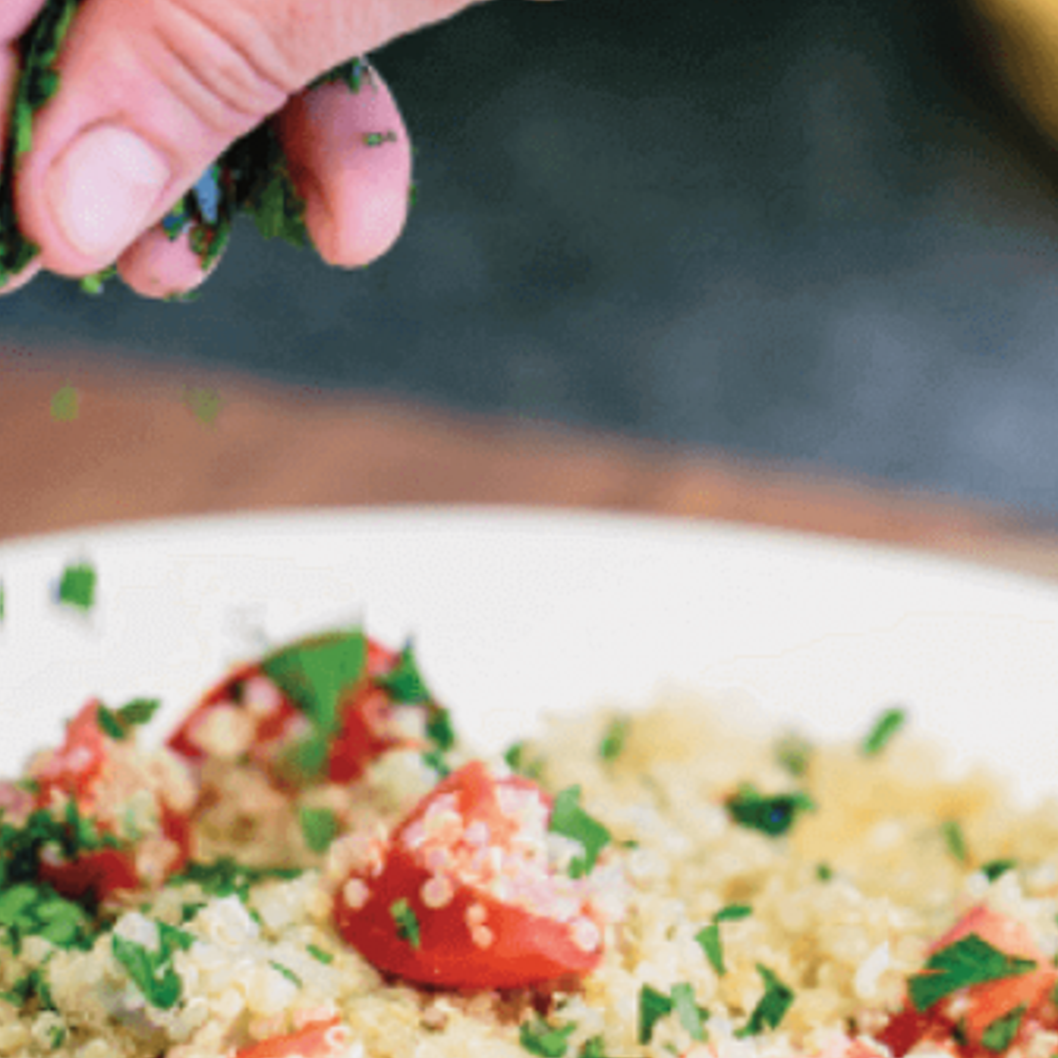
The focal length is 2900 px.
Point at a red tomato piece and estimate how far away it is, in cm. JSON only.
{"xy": [284, 722], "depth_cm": 31.7}
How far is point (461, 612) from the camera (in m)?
0.353
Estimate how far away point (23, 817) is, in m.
0.301
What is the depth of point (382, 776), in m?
0.305
